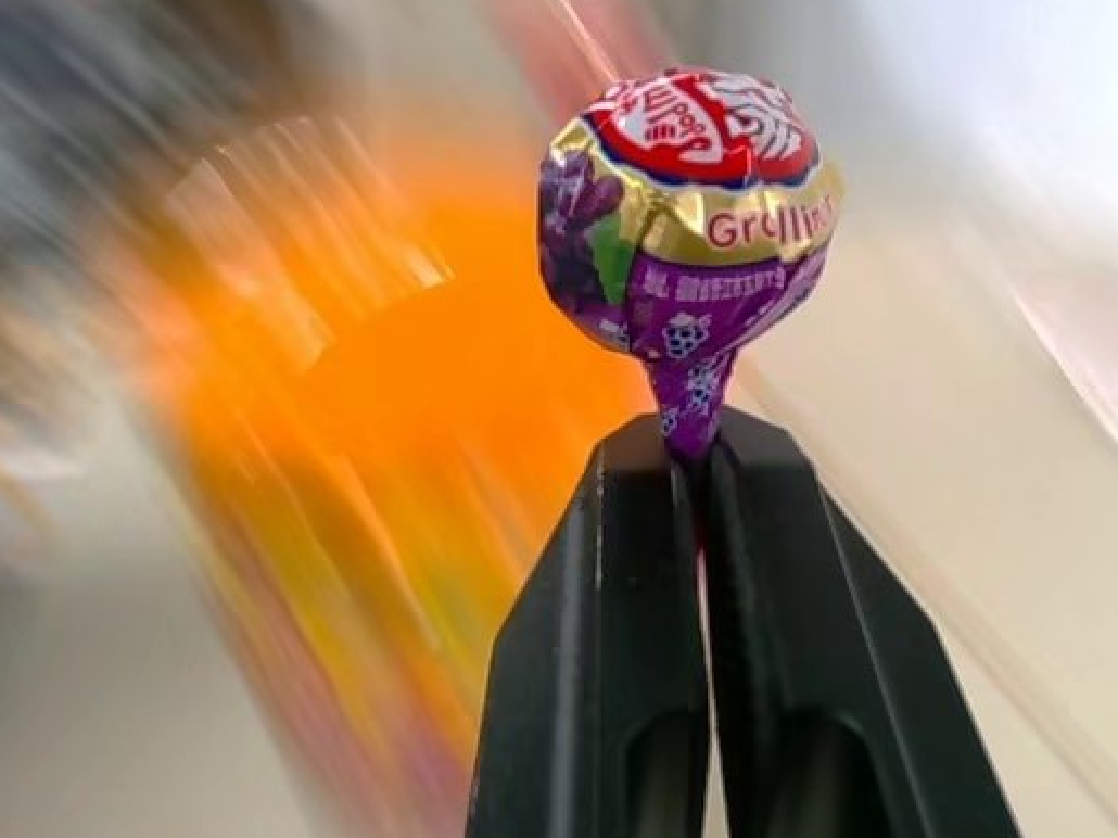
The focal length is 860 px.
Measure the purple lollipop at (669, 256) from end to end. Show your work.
Actual size ≈ 2.8 cm
Edges: (582, 329), (812, 137)
Size in pixels = √((812 − 582)² + (329 − 137)²) = 300 px
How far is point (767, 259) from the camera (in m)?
0.074
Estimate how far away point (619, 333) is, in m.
0.077
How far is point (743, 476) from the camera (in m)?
0.077
